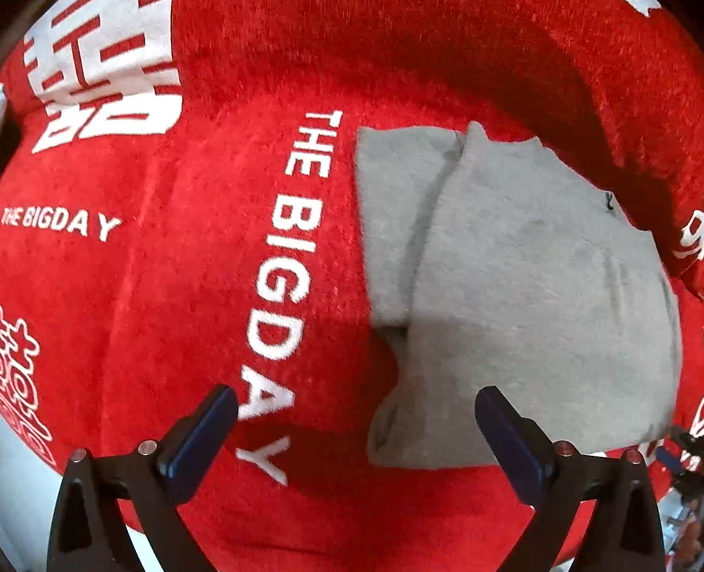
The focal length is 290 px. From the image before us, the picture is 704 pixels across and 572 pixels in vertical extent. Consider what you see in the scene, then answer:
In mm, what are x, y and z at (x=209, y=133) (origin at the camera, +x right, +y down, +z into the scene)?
(-145, -159, 236)

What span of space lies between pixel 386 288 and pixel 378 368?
1.93 inches

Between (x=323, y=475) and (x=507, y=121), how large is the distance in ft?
1.125

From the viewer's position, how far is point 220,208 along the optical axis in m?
0.199

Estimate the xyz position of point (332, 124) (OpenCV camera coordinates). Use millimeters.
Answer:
(-18, -146, 228)

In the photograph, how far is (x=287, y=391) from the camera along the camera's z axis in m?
0.160

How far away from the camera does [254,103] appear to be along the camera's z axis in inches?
9.47

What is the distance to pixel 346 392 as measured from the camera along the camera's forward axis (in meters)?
0.162

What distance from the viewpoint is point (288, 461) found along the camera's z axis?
0.149 meters

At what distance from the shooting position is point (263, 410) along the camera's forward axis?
15.6cm

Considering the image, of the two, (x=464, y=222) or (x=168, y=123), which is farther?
(x=168, y=123)

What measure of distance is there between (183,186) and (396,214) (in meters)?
0.187

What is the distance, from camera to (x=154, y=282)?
0.596 ft

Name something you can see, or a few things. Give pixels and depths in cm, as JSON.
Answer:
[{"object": "small grey garment", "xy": [515, 289], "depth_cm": 18.6}, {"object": "red blanket", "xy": [168, 266], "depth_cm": 18.5}]

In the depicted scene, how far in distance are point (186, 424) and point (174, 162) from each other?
0.253 meters

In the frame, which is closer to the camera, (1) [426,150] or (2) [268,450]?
(2) [268,450]

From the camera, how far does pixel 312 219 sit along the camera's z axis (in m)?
0.195

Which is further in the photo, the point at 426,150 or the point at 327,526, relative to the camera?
the point at 426,150
